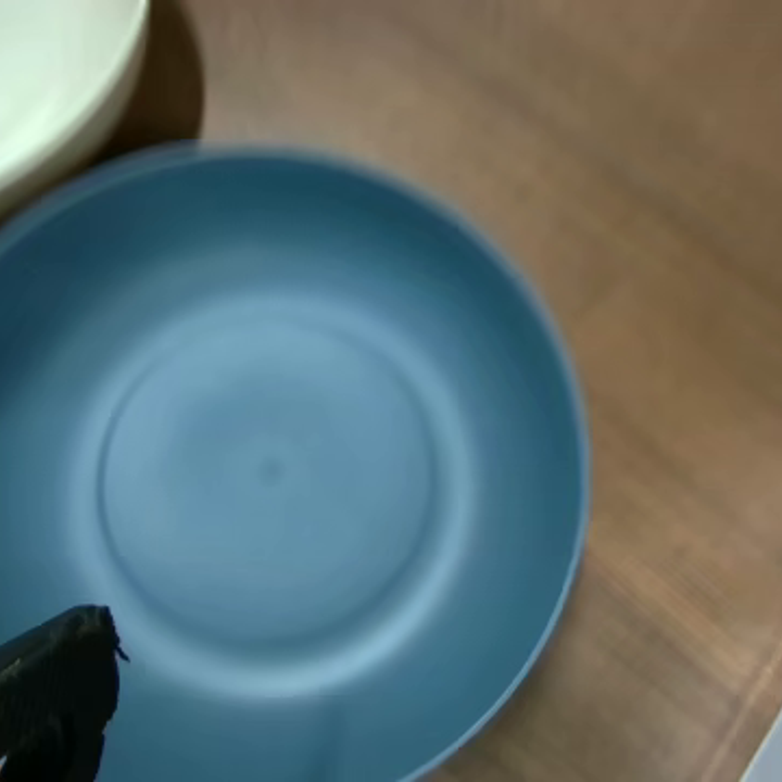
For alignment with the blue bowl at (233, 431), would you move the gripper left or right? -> Left.
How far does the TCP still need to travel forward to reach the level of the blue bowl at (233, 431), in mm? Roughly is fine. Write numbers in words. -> One hundred fifty-one millimetres.
